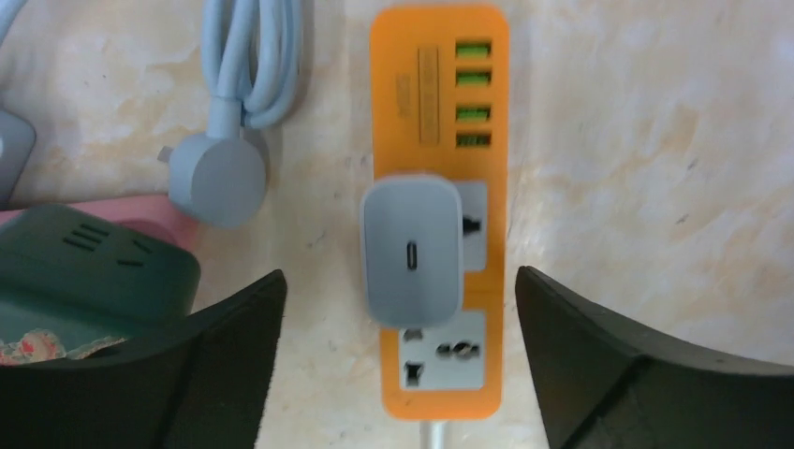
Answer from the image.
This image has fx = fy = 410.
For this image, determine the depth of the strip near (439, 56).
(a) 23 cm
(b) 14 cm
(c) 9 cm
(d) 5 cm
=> b
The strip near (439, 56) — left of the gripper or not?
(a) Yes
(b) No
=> b
